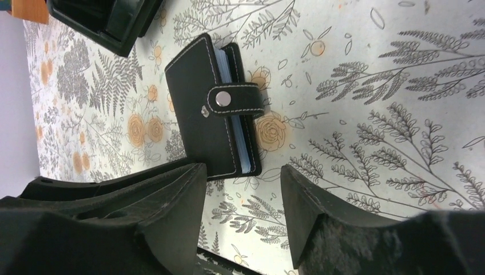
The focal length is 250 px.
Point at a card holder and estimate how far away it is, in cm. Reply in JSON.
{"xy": [211, 101], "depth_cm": 15.8}
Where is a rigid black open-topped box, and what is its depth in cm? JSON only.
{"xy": [113, 21], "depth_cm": 22.2}
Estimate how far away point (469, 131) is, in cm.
11.4
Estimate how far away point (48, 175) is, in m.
0.552
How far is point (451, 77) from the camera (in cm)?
11.6
